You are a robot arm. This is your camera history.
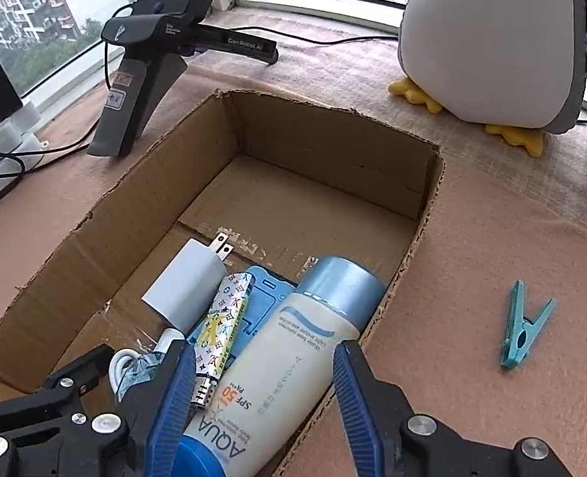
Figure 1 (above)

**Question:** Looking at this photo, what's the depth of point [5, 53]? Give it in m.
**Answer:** It's roughly 0.353 meters from the lens.

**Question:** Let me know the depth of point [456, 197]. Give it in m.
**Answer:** Maybe 0.262 meters.

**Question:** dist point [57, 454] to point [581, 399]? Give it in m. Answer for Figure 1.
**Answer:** Roughly 0.252 meters.

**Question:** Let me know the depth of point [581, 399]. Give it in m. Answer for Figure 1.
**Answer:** Around 0.170 meters.

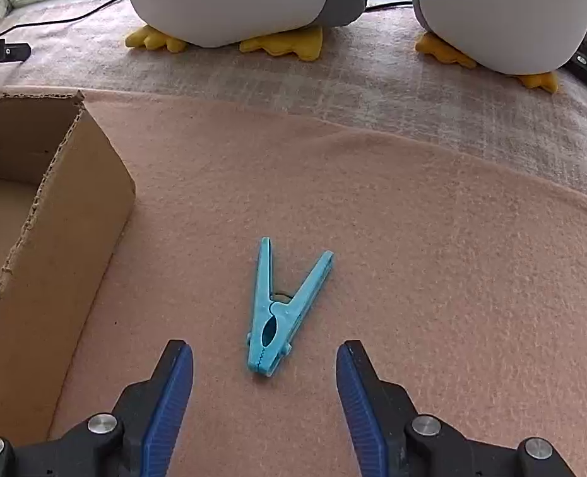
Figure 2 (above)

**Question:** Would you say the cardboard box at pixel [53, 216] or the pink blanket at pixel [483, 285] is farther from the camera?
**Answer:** The farther one is the pink blanket.

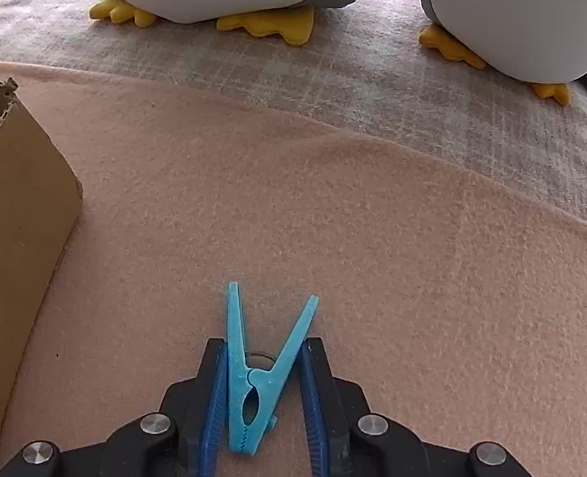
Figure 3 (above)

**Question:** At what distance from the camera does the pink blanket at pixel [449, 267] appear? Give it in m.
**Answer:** Estimated at 0.142 meters.

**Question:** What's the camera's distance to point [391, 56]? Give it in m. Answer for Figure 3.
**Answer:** 0.196 meters from the camera.

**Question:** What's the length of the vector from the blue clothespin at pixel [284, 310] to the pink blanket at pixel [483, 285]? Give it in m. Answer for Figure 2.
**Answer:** Roughly 0.086 meters in a straight line.

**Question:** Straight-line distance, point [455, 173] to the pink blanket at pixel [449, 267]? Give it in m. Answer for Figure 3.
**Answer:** I get 0.044 meters.

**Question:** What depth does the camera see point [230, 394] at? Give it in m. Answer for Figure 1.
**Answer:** It's roughly 0.172 meters from the lens.

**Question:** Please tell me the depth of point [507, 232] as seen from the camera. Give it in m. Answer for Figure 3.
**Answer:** About 0.150 meters.

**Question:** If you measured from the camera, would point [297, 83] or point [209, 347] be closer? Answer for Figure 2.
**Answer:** Point [209, 347].

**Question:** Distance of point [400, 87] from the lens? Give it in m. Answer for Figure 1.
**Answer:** Looks like 0.334 meters.

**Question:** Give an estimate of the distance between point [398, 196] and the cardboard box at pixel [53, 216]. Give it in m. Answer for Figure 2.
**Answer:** I get 0.145 meters.

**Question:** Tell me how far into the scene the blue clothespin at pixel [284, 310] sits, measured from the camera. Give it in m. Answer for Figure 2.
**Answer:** That's 0.142 meters.

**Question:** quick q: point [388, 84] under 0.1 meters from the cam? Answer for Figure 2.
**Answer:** no

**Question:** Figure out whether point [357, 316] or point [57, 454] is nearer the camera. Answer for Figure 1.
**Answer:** Point [57, 454].

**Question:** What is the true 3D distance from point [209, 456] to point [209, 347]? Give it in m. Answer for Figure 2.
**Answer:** 0.044 meters

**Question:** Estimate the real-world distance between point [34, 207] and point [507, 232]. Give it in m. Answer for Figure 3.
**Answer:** 0.183 meters or so.

